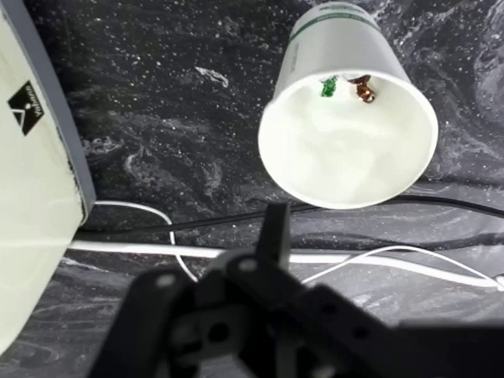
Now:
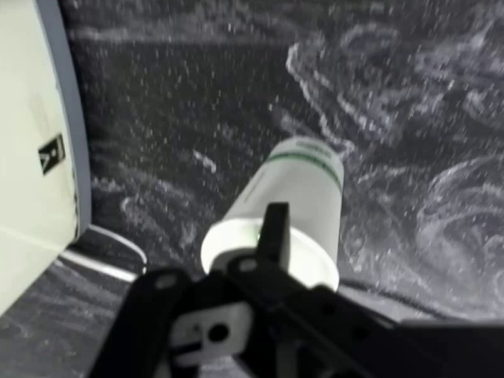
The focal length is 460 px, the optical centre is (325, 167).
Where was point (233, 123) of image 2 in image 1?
[237, 12]
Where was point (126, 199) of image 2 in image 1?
[130, 156]
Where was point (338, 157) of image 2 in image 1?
[372, 16]
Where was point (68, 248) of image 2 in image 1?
[77, 236]
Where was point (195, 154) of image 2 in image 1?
[199, 70]
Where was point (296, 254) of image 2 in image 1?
[384, 116]
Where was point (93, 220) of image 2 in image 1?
[97, 195]
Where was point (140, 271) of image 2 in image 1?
[169, 240]
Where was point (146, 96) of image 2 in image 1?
[119, 7]
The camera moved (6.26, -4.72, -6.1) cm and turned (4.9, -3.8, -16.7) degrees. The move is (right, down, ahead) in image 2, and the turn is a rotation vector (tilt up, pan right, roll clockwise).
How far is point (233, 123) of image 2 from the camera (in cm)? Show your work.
In image 1: (237, 12)
Lens distortion: small
Corrected for the turn = (237, 12) rotated by (-4.9, 3.8, 16.7) degrees = (311, 42)
Shift in y = 42 - 123 = -81 px
Pixels from centre = 42 - 167 = -125 px
Depth = (focal length * move down - pixels from centre * move ahead) / shift = (460 * (-4.72) - (-125) * (-6.1)) / (-81) = (-2171.2 - 762.5) / (-81) = -2933.7 / (-81) = 36.2 cm
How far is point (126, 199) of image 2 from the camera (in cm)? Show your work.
In image 1: (130, 156)
Lens distortion: small
Corrected for the turn = (130, 156) rotated by (-4.9, 3.8, 16.7) degrees = (171, 145)
Shift in y = 145 - 199 = -54 px
Pixels from centre = 145 - 167 = -22 px
Depth = (focal length * move down - pixels from centre * move ahead) / shift = (460 * (-4.72) - (-22) * (-6.1)) / (-54) = (-2171.2 - 134.2) / (-54) = -2305.4 / (-54) = 42.7 cm
